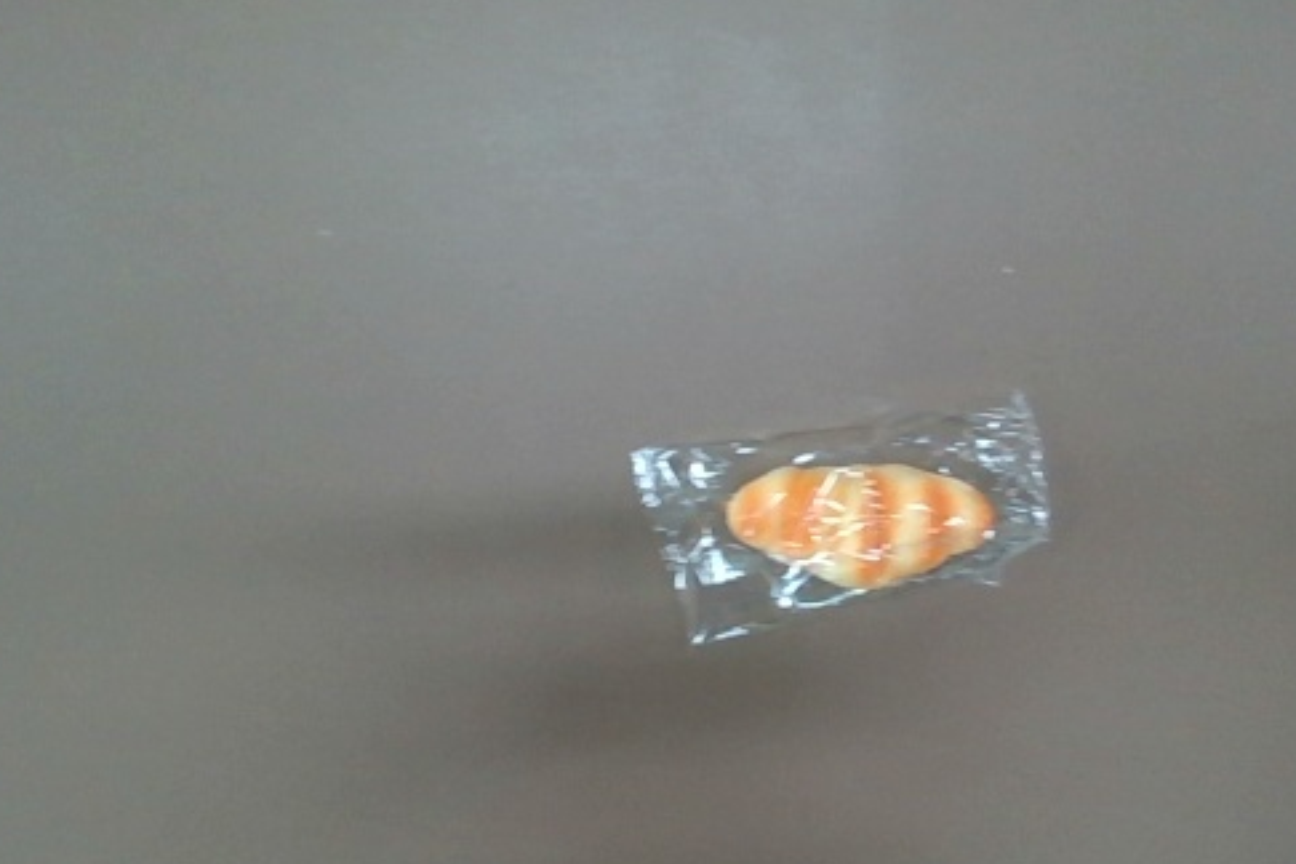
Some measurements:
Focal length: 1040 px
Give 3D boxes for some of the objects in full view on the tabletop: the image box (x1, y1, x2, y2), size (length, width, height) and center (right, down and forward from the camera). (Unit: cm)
plastic wrapped bread: [632, 395, 1051, 643]; [20.4, 10.0, 3.5]; [10.3, 4.5, 51.3] cm

